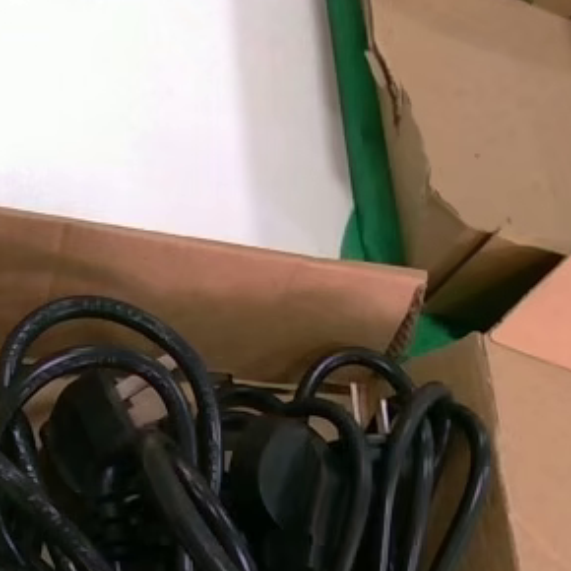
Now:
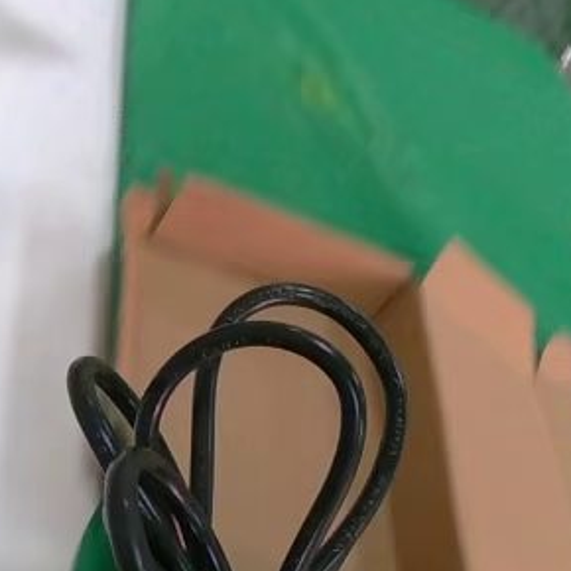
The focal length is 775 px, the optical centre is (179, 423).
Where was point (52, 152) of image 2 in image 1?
out of view
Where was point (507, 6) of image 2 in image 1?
out of view
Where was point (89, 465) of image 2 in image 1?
[338, 164]
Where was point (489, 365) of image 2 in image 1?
out of view
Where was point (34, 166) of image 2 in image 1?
out of view
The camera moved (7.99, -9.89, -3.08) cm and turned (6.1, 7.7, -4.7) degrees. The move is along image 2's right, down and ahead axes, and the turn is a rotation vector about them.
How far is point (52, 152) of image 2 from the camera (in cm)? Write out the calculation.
Same point in image 1: out of view, so can't triangulate
Estimated depth ≈ 49.7 cm
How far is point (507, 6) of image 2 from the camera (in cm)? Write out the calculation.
Same point in image 1: out of view, so can't triangulate
Estimated depth ≈ 325.4 cm
